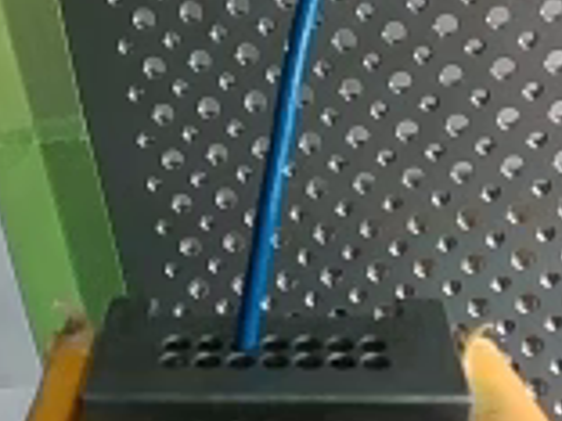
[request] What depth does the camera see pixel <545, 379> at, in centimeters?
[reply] 46.8
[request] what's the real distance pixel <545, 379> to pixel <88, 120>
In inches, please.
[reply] 8.9
